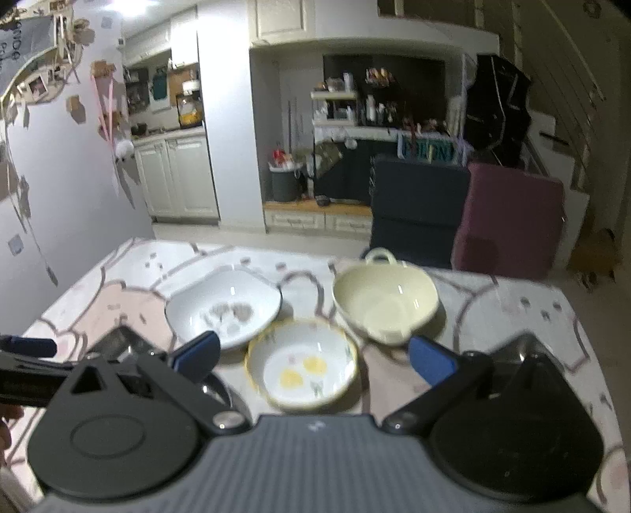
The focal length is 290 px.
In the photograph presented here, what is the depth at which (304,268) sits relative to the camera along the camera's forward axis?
0.636 metres

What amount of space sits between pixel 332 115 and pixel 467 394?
6.923 feet

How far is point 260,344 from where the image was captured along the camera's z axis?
0.403 metres

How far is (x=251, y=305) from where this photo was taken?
51.5 cm

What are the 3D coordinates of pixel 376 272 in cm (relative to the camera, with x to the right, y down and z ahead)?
(10.6, 0.8, 52.0)

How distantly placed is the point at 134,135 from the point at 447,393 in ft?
10.949

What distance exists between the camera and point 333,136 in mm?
1920

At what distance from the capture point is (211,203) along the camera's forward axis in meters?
2.398

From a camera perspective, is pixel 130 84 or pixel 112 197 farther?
pixel 130 84

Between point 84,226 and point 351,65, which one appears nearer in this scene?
point 84,226

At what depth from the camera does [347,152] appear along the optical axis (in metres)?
1.953

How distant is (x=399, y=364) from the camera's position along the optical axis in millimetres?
394

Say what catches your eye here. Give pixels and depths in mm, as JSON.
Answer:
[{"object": "counter", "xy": [513, 316], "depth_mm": 471}, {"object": "flowered ceramic bowl", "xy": [302, 369], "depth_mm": 392}]

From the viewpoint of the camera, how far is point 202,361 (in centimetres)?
10.4

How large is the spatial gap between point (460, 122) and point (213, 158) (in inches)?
71.95

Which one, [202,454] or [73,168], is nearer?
[202,454]

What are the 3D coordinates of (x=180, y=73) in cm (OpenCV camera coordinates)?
(-127.7, -181.8, 209.3)

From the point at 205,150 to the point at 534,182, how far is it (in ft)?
7.922
